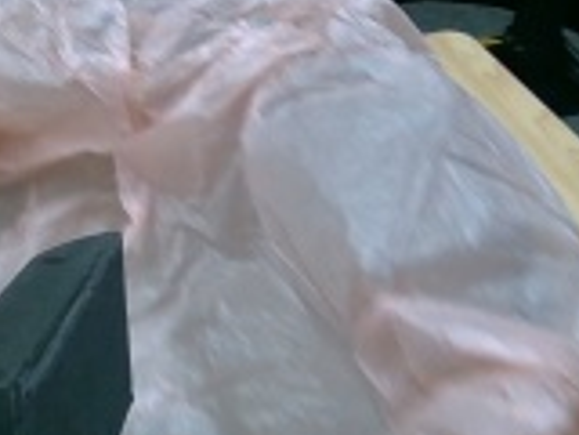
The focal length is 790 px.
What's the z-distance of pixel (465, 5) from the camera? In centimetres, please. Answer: Depth: 173.5 cm.
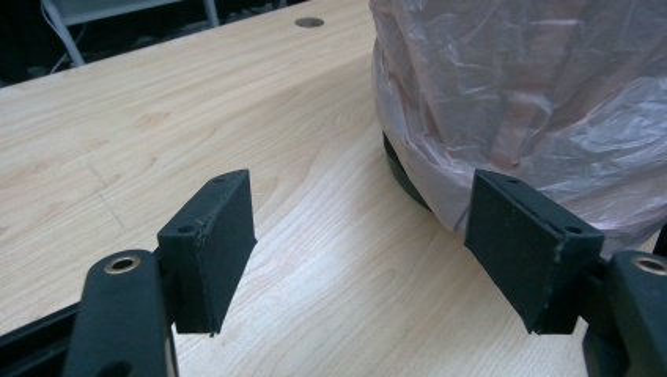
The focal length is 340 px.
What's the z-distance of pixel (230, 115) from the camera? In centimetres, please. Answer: Depth: 36.6 cm.
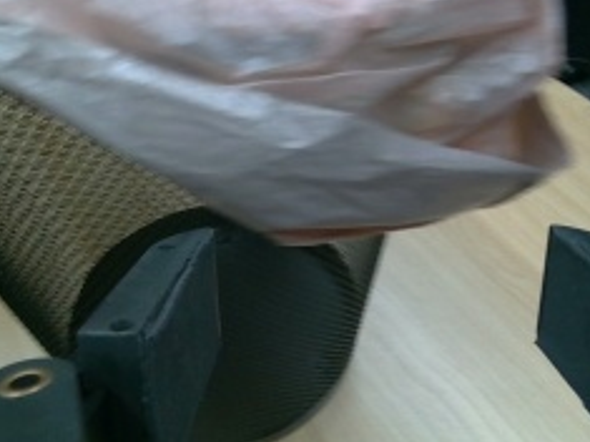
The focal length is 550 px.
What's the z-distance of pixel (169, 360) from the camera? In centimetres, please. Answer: Depth: 7.1 cm.
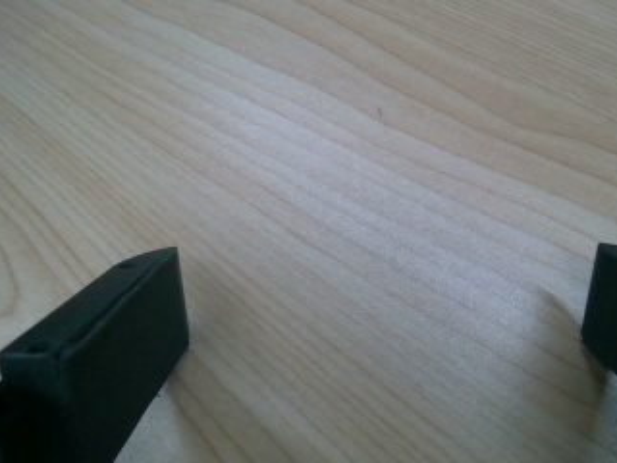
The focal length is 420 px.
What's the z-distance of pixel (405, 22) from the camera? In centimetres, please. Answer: Depth: 14.5 cm.
